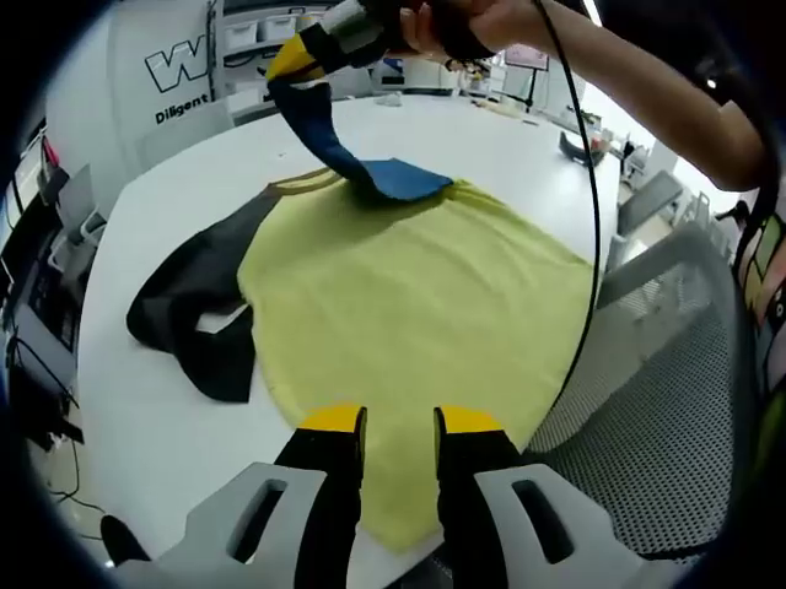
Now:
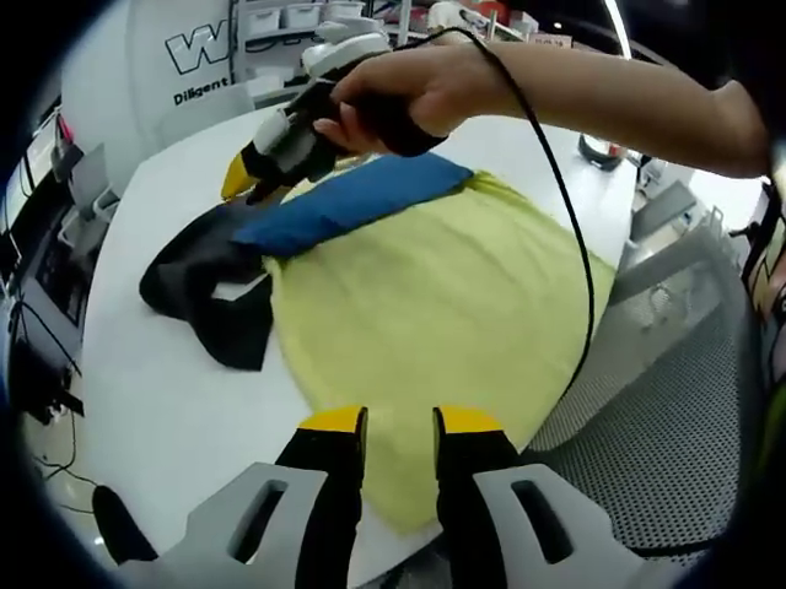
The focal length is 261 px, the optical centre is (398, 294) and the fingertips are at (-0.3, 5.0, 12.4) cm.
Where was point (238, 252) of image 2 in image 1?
[220, 281]
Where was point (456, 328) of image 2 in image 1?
[438, 343]
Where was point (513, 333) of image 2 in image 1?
[498, 345]
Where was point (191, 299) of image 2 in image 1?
[176, 331]
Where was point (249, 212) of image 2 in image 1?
[230, 240]
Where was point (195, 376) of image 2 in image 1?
[183, 409]
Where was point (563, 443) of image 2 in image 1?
[559, 446]
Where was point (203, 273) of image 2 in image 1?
[187, 303]
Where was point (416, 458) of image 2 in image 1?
[407, 475]
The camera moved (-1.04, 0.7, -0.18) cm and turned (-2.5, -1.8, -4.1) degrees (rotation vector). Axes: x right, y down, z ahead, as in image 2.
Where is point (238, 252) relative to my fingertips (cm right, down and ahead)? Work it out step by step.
In image 1: (220, 281)
Lens distortion: too large to triangulate
Depth ≈ 21.6 cm
Right of the camera ≈ -15.5 cm
Down from the camera ≈ -4.1 cm
Offset = (right, down, depth) - fingertips = (-15.5, -4.1, 21.6) - (-0.3, 5.0, 12.4) = (-15.2, -9.1, 9.2) cm
Would closing now pinch that exact spot? no
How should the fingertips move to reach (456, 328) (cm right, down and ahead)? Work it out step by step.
In image 1: (438, 343)
Lens distortion: small
With the camera's turn undone = (438, 343) rotated by (2.5, 1.8, 4.1) degrees = (443, 335)
Parallax in x = 443 - 456 = -13 px
Pixels from centre = 443 - 398 = 45 px
Depth = (focal length * move right - pixels from centre * move ahead) / parallax = (261 * (-1.04) - 45 * (-0.18)) / (-13) = (-271.44 - (-8.1)) / (-13) = -263.34 / (-13) = 20.3 cm
Right of the camera = (x - centre x) * depth / focal length = (456 - 398) * 20.3 / 261 = 4.5 cm
Down from the camera = (y - centre y) * depth / focal length = (328 - 294) * 20.3 / 261 = 2.6 cm
Offset = (right, down, depth) - fingertips = (4.5, 2.6, 20.3) - (-0.3, 5.0, 12.4) = (4.8, -2.4, 7.9) cm
Would closing now pinch that exact spot? no
